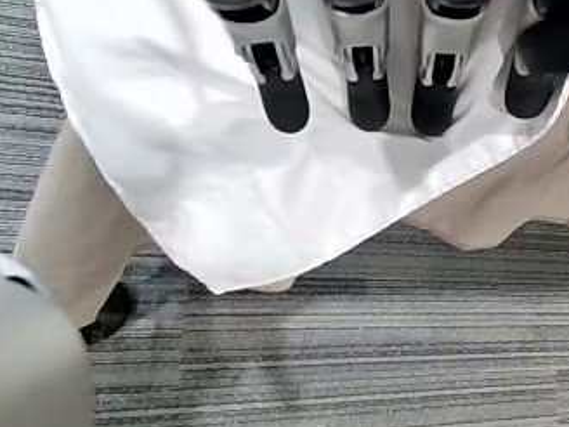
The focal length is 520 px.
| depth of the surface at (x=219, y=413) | 29.1 inches |
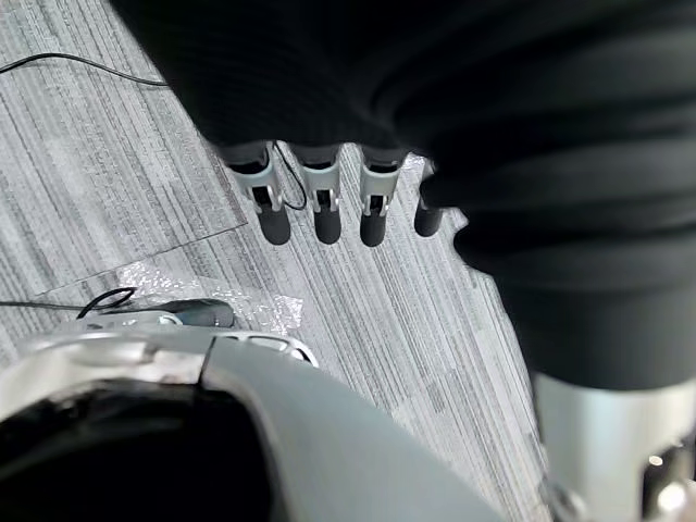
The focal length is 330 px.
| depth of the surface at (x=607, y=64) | 1.7 inches |
